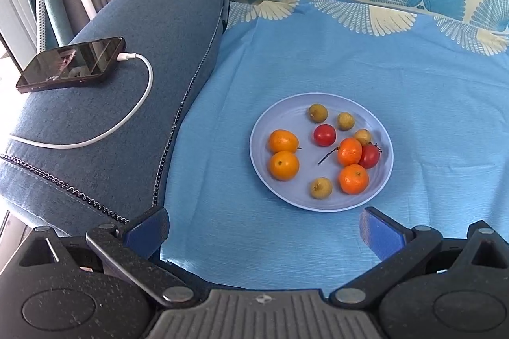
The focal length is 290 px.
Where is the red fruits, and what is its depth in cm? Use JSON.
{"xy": [324, 135], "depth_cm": 39.0}
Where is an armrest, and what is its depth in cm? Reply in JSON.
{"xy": [148, 41], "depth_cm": 35.7}
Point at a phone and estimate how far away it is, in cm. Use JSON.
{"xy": [72, 64], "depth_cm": 28.6}
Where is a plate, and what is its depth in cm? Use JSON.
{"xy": [274, 128], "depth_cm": 41.2}
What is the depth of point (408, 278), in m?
0.068
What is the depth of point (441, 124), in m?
0.421
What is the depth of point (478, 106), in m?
0.440
